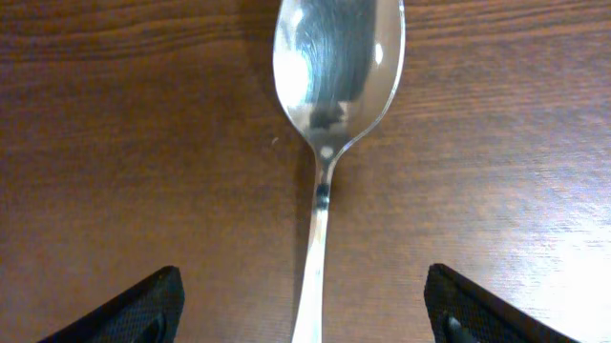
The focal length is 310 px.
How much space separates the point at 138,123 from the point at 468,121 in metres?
0.126

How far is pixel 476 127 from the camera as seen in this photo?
0.110m

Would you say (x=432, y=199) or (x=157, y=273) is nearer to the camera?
(x=157, y=273)

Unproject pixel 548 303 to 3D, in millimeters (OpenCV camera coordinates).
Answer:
(98, 53, 124)

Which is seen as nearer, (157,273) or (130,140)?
(157,273)

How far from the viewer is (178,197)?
13.0cm

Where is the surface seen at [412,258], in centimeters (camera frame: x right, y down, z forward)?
(4.3, 3.5, 12.5)

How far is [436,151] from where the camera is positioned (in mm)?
114

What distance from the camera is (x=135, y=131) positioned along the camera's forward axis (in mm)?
125

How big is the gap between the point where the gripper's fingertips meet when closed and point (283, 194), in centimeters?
3.9

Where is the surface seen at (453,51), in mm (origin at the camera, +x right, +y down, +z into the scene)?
(50, -41, 105)

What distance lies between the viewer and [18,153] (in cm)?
13.4

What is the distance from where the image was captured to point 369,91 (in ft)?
0.345

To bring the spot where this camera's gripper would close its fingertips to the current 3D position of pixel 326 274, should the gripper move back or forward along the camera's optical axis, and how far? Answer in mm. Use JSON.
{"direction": "forward", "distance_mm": 37}

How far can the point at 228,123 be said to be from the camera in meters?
0.120

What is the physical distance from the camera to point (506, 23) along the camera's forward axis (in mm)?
101

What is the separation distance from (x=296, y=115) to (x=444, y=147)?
5.5 centimetres

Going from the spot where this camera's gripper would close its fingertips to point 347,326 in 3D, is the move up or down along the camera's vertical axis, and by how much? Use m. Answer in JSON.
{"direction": "down", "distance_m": 0.035}

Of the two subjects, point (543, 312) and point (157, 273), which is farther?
point (543, 312)

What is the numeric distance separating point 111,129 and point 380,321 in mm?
140

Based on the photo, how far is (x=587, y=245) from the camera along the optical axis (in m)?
0.116

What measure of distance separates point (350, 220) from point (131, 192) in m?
0.094

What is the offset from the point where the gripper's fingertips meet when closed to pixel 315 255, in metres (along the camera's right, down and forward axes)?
(0.005, 0.001, 0.034)

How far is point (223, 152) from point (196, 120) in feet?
0.054

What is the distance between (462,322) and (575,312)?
88 millimetres

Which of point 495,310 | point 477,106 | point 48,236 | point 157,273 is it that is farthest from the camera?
point 48,236

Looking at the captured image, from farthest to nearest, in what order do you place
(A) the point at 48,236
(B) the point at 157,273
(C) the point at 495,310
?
1. (A) the point at 48,236
2. (B) the point at 157,273
3. (C) the point at 495,310
